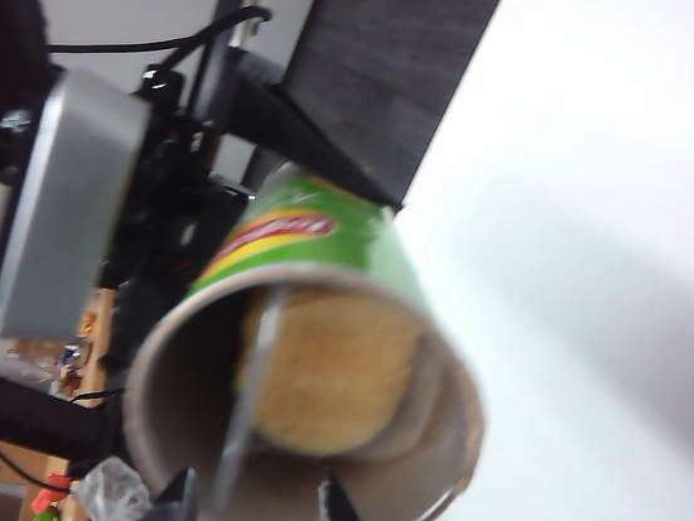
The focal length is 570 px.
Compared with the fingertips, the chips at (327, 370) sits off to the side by 0.012 m right.
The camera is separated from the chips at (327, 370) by 0.129 m.
